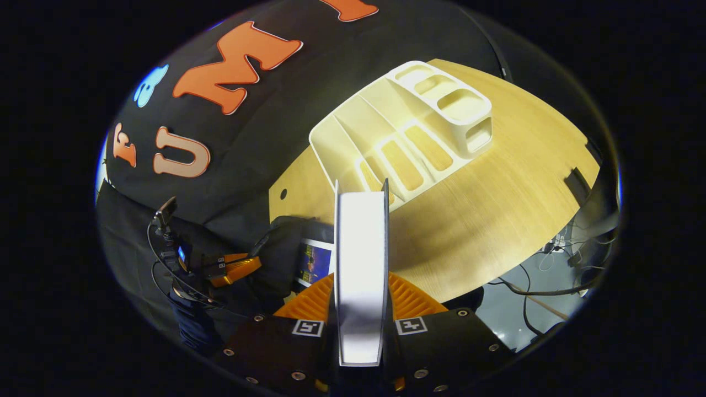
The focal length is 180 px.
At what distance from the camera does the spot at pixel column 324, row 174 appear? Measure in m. Roughly 0.597 m.
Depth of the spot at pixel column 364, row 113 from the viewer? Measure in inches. Its depth is about 14.2 in.
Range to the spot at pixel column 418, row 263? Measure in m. Roughly 0.314 m from the viewpoint.
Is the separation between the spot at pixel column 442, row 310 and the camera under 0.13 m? yes
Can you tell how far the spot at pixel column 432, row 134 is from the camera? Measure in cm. Estimated at 37.3 cm.
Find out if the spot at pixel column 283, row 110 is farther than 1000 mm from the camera no
